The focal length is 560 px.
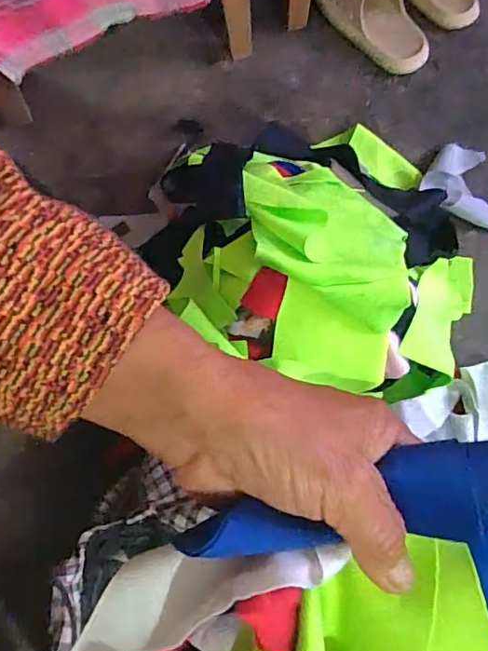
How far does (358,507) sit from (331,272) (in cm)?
34.6

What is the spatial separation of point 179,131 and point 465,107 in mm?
426

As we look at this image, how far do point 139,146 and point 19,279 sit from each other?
687mm

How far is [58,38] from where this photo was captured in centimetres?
69.8

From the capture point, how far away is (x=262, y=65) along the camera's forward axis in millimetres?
857

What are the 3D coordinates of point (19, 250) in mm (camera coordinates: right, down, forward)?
(-82, -27, 204)

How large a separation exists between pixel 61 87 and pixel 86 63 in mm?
56

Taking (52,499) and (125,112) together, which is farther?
(125,112)

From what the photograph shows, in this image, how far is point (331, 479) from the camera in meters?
0.197

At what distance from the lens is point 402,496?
0.213m

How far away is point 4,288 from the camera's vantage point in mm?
200

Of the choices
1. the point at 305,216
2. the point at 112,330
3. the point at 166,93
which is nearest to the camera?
the point at 112,330

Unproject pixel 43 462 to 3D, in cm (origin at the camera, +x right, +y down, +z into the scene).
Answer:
(-25.0, 17.1, 70.3)

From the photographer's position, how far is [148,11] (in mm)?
674

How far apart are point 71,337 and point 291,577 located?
11.7 cm

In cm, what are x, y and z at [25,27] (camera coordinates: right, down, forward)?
(-26.4, -36.1, 67.9)

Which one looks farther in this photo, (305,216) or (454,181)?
(454,181)

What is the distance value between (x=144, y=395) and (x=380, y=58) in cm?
79.9

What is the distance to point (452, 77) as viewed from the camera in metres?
0.843

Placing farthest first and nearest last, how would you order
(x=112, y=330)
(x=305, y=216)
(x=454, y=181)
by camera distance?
(x=454, y=181) → (x=305, y=216) → (x=112, y=330)

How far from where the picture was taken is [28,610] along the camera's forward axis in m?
0.661

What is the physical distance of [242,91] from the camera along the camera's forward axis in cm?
84.4

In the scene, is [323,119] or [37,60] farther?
[323,119]
